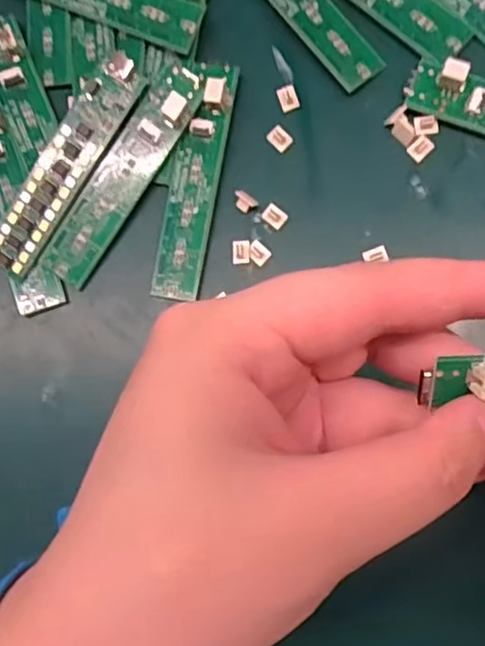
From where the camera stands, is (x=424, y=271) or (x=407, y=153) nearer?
(x=424, y=271)

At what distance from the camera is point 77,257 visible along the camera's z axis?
8.83 inches

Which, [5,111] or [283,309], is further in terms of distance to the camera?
[5,111]

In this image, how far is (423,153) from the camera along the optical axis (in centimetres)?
21.6

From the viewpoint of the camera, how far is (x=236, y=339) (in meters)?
0.12

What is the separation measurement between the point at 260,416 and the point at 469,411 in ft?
0.14

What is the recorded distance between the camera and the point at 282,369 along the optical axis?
0.394 feet

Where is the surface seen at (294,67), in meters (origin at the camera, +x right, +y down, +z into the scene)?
(0.019, -0.089, 0.228)

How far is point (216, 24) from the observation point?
23.4 centimetres

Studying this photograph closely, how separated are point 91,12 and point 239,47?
5.4cm

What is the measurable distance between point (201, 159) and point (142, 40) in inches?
1.87

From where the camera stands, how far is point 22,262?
0.738 ft

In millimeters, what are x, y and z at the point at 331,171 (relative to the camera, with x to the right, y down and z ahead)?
(32, -52, 222)

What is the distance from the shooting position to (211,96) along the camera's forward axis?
0.22m

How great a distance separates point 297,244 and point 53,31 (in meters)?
0.12

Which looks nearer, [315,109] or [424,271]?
[424,271]

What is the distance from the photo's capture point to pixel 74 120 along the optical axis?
22.2cm

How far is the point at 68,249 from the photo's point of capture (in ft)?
0.73

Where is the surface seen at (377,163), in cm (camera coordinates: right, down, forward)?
(4.8, -5.5, 22.0)

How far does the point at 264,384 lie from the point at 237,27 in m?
0.16
